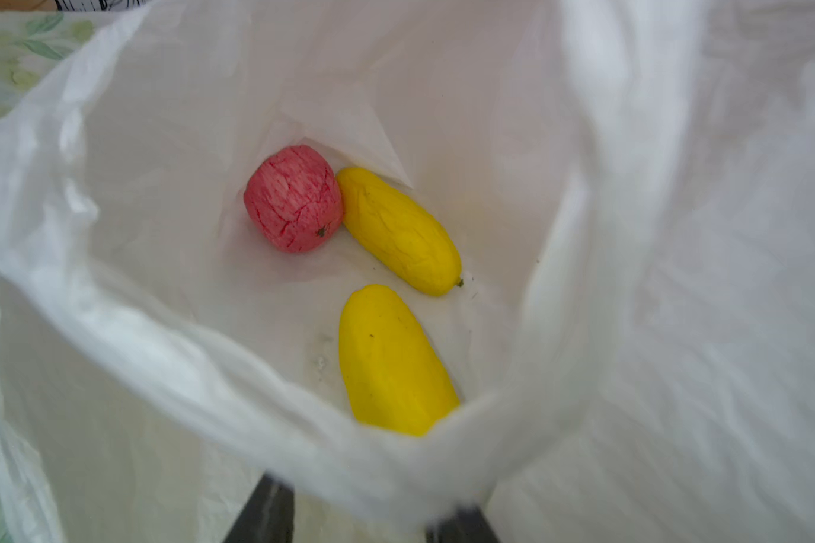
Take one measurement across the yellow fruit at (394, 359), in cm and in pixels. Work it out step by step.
Actual span ≈ 5.2 cm
Edges: (346, 387), (428, 341)
Apparent span = sqrt((428 - 346)^2 + (387 - 341)^2) = 94 px
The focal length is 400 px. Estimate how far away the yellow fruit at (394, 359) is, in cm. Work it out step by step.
Depth = focal length * actual span / apparent span = 400 * 5.2 / 94 = 22.1 cm
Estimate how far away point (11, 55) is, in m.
0.365
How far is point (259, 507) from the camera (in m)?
0.074
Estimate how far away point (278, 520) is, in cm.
7.2
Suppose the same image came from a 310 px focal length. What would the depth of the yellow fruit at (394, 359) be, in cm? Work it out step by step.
Depth = focal length * actual span / apparent span = 310 * 5.2 / 94 = 17.1 cm
